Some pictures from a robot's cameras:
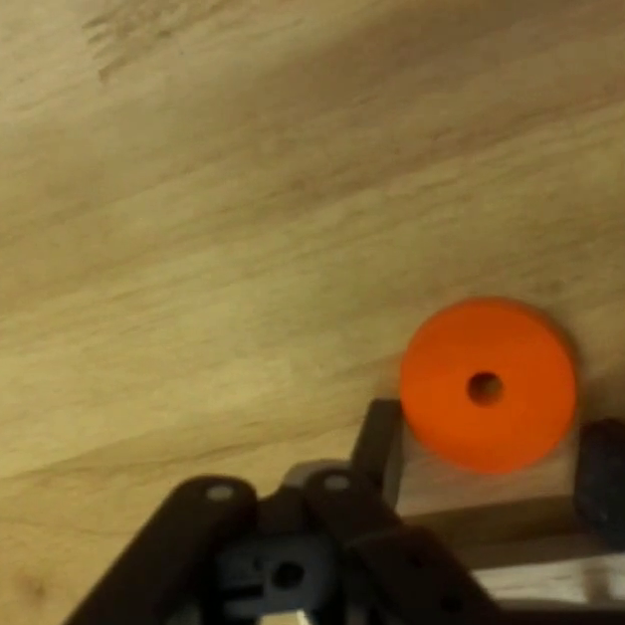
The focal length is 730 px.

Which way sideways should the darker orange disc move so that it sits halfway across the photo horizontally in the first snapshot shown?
left
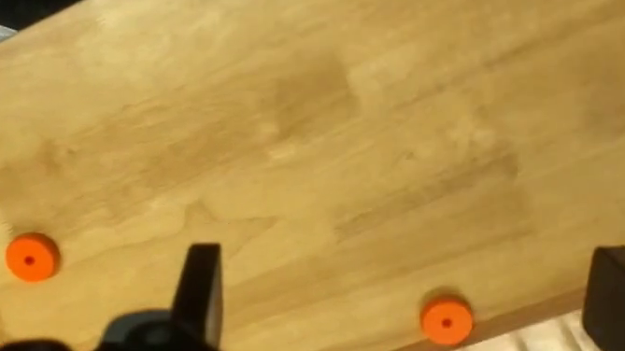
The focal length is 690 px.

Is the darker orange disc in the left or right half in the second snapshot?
left
